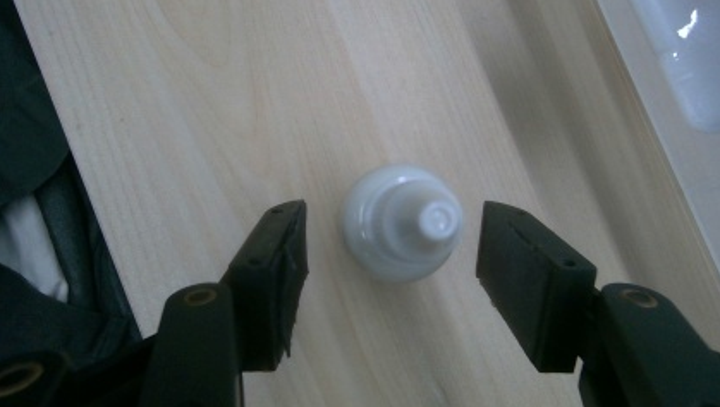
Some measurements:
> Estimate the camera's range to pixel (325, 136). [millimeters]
143 mm
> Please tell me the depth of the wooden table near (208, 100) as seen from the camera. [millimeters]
140 mm
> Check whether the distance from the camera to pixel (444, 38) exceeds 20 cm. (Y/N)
N
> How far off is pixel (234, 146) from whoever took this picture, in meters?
0.140 m
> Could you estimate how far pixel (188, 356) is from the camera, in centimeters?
5.3 cm
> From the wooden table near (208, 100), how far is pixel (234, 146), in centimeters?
2.0 cm
